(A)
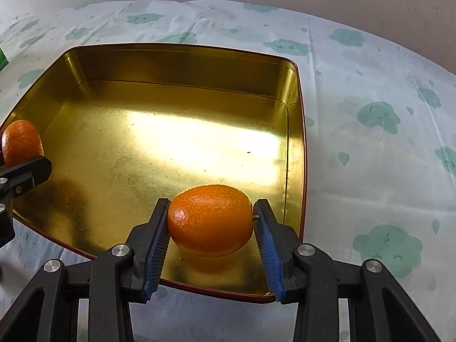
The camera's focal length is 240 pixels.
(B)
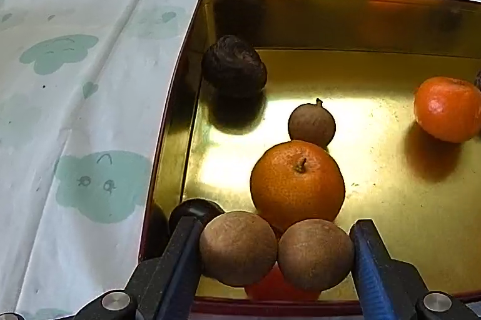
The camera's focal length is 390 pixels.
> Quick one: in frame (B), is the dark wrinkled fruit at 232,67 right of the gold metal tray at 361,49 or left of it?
left
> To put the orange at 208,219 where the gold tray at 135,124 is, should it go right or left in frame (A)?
left
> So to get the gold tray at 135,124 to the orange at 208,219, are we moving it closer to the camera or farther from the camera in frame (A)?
closer
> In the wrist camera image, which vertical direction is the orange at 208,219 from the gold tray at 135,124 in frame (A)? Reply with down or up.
down
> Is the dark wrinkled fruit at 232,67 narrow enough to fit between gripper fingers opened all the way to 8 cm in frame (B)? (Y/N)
Y
